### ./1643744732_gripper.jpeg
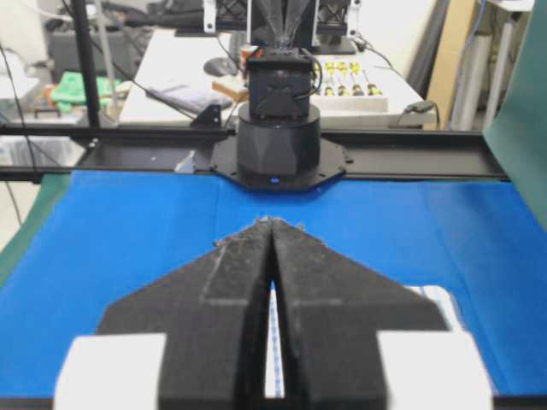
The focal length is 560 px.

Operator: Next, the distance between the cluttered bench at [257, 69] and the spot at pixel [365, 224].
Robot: 241 millimetres
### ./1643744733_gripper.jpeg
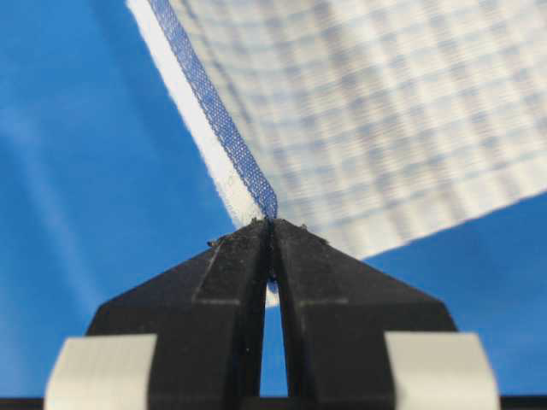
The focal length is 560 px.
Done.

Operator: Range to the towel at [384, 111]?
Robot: 273 millimetres
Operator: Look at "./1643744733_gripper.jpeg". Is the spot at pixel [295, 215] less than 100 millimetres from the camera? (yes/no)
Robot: No
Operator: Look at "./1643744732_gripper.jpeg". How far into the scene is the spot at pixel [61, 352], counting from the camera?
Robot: 517 millimetres
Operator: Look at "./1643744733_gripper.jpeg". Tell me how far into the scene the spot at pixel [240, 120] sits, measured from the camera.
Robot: 276 millimetres
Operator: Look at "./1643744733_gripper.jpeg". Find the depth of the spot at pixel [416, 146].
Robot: 270 millimetres
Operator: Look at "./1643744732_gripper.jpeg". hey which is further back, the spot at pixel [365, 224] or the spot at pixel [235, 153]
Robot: The spot at pixel [235, 153]
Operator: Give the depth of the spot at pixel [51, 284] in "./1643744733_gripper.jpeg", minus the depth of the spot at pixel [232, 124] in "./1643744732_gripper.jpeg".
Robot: -745 millimetres
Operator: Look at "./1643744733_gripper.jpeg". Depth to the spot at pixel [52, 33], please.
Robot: 292 millimetres
